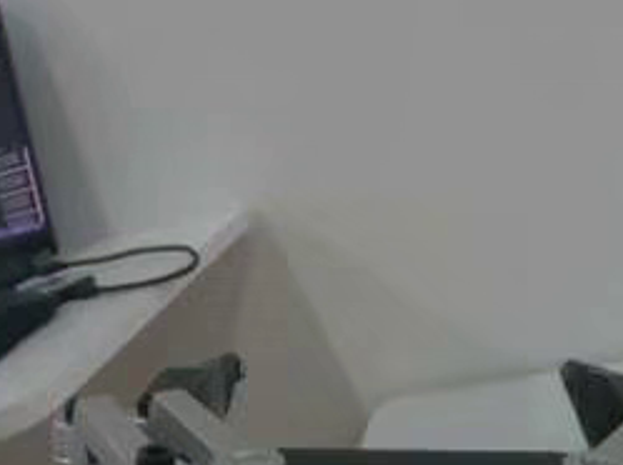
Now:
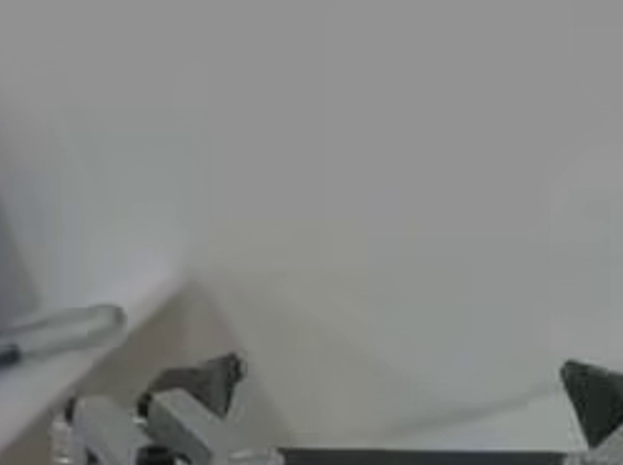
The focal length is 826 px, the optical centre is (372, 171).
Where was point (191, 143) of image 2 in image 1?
[266, 87]
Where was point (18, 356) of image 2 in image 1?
[96, 289]
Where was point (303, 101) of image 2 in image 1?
[382, 52]
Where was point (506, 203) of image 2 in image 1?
[579, 169]
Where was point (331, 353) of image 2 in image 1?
[391, 303]
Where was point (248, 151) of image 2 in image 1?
[323, 98]
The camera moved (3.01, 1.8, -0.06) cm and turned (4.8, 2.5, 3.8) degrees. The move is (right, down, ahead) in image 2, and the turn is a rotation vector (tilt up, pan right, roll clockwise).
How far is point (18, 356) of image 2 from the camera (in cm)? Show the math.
Same point in image 1: (96, 289)
Lens distortion: small
Without the rotation = (96, 289) rotated by (-4.8, -2.5, -3.8) degrees = (61, 383)
Disparity in x = 61 - 18 = 43 px
Pixels from centre = 61 - 372 = -311 px
Depth = (focal length · move right - pixels from centre · move ahead) / disparity = (826 · 3.01 - (-311) · (-0.06)) / 43 = (2486.26 - 18.66) / 43 = 2467.6 / 43 = 57.4 cm
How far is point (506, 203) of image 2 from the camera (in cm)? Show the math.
Same point in image 1: (579, 169)
Lens distortion: small
Without the rotation = (579, 169) rotated by (-4.8, -2.5, -3.8) degrees = (543, 226)
Disparity in x = 543 - 506 = 37 px
Pixels from centre = 543 - 372 = 171 px
Depth = (focal length · move right - pixels from centre · move ahead) / disparity = (826 · 3.01 - 171 · (-0.06)) / 37 = (2486.26 - (-10.26)) / 37 = 2496.52 / 37 = 67.5 cm
